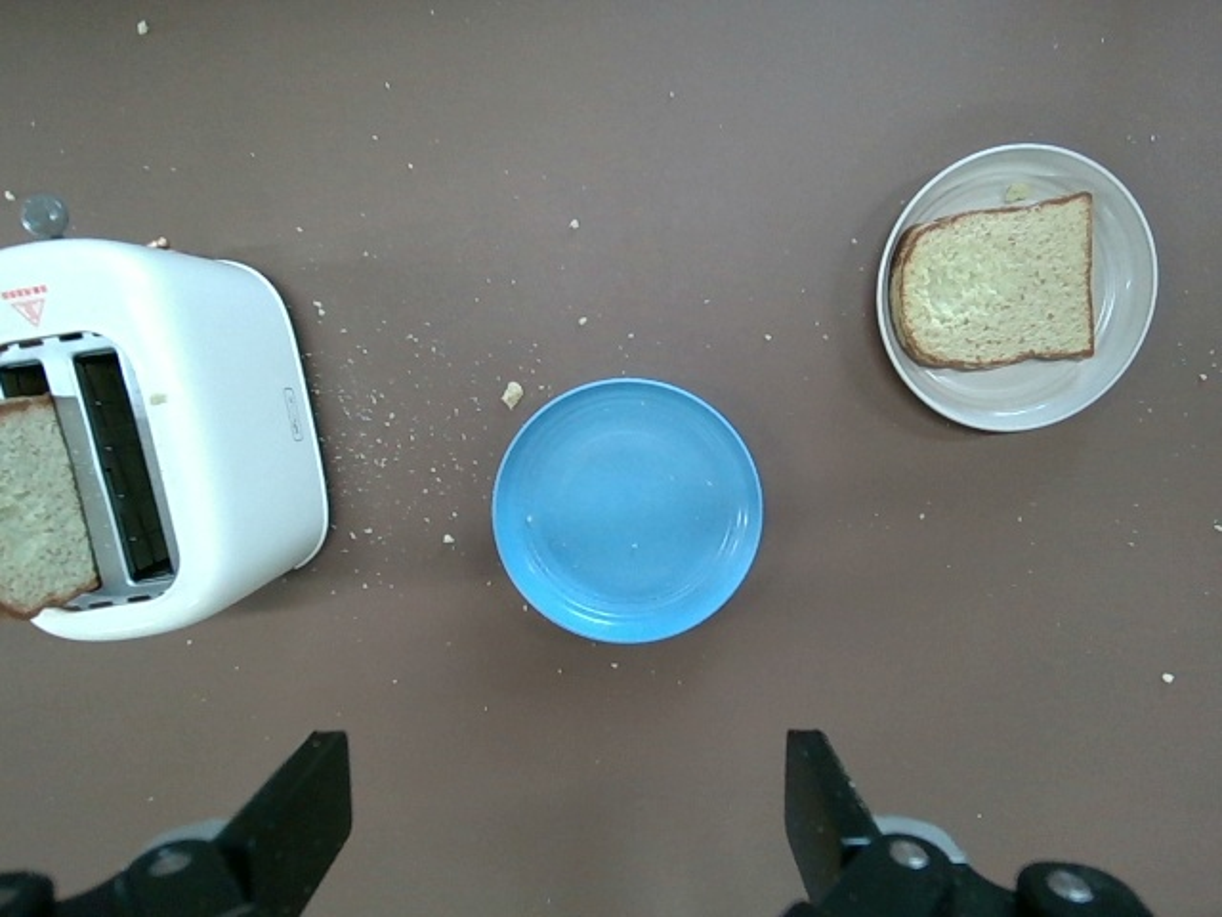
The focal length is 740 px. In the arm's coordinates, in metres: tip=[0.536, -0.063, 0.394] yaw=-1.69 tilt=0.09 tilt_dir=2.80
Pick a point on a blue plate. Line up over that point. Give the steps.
Blue plate: pixel (625, 495)
Going straight down, the gripper lands at: (614, 458)
Offset right in the image: about 0.008 m
Offset up in the image: about -0.028 m
Image right, in the arm's axes = (cos(yaw), sin(yaw)) = (cos(-1.69), sin(-1.69)) = (-0.119, -0.993)
Image up, in the arm's axes = (-sin(yaw), cos(yaw)) = (0.993, -0.119)
Move = offset right * image right + offset up * image up = 0.008 * (-0.119, -0.993) + (-0.028) * (0.993, -0.119) = (-0.029, -0.005) m
New position = tip + move = (0.536, -0.063) + (-0.029, -0.005) = (0.507, -0.068) m
Distance to move = sqrt((-0.029)^2 + (-0.005)^2) = 0.029 m
Lined up already (within 0.02 m)? 0.029 >= 0.02, so no
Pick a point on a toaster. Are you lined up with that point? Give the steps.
Toaster: pixel (163, 354)
Going straight down, the gripper lands at: (614, 458)
Offset right in the image: about -0.235 m
Offset up in the image: about 0.086 m
Image right, in the arm's axes = (cos(yaw), sin(yaw)) = (cos(-1.69), sin(-1.69)) = (-0.119, -0.993)
Image up, in the arm's axes = (-sin(yaw), cos(yaw)) = (0.993, -0.119)
Move = offset right * image right + offset up * image up = -0.235 * (-0.119, -0.993) + 0.086 * (0.993, -0.119) = (0.113, 0.223) m
New position = tip + move = (0.536, -0.063) + (0.113, 0.223) = (0.649, 0.160) m
Distance to move = sqrt(0.113^2 + 0.223^2) = 0.250 m
Lined up (within 0.02 m)? 0.250 >= 0.02, so no
